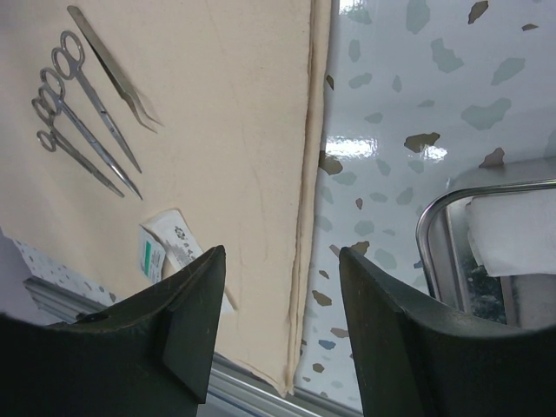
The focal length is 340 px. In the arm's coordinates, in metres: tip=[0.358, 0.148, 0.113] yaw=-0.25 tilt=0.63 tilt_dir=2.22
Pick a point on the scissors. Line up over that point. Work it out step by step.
Scissors: at (74, 64)
Where the gripper would land: (359, 177)
Error right in the image ≈ -0.275 m
Error up in the image ≈ 0.059 m
Image right, in the arm's axes = (cos(yaw), sin(yaw)) = (cos(-0.25), sin(-0.25)) = (0.969, -0.247)
Image up, in the arm's axes = (-sin(yaw), cos(yaw)) = (0.247, 0.969)
Move = error right × image right + error up × image up = -0.275 × (0.969, -0.247) + 0.059 × (0.247, 0.969) = (-0.252, 0.125) m
New position = tip + move = (0.358, 0.148) + (-0.252, 0.125) = (0.106, 0.273) m
Length of the move = √((-0.252)² + 0.125²) = 0.281 m
Lined up to begin with (within 0.02 m)? 0.281 ≥ 0.02, so no
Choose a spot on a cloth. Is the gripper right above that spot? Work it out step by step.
Cloth: at (227, 71)
Where the gripper would land: (359, 177)
Error right in the image ≈ -0.097 m
Error up in the image ≈ 0.062 m
Image right, in the arm's axes = (cos(yaw), sin(yaw)) = (cos(-0.25), sin(-0.25)) = (0.969, -0.247)
Image up, in the arm's axes = (-sin(yaw), cos(yaw)) = (0.247, 0.969)
Move = error right × image right + error up × image up = -0.097 × (0.969, -0.247) + 0.062 × (0.247, 0.969) = (-0.079, 0.084) m
New position = tip + move = (0.358, 0.148) + (-0.079, 0.084) = (0.279, 0.232) m
Length of the move = √((-0.079)² + 0.084²) = 0.115 m
Lined up (within 0.02 m)? 0.115 ≥ 0.02, so no
